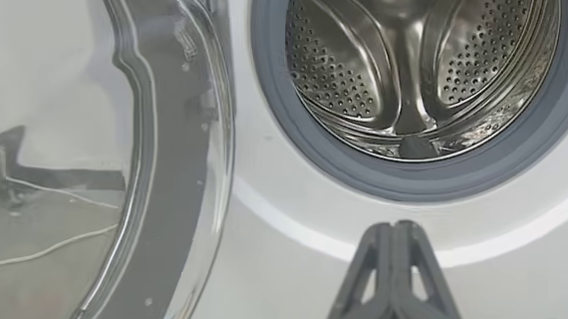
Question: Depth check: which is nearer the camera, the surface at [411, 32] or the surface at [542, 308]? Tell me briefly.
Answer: The surface at [542, 308], it seems.

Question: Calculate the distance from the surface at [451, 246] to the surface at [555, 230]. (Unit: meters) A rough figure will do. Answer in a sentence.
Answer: The distance is about 0.12 m.

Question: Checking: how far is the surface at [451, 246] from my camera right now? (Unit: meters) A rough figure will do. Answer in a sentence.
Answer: The surface at [451, 246] sits about 0.54 m away.

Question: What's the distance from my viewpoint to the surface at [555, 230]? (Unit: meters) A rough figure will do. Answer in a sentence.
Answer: It's roughly 0.50 m from the lens.

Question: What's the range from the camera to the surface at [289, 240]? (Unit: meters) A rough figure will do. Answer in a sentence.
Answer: I'd estimate 0.55 m.

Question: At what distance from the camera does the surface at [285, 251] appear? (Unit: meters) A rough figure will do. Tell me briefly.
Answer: About 0.55 m from the camera.

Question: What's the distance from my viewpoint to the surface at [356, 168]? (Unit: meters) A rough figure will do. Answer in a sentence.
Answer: It's roughly 0.53 m from the lens.

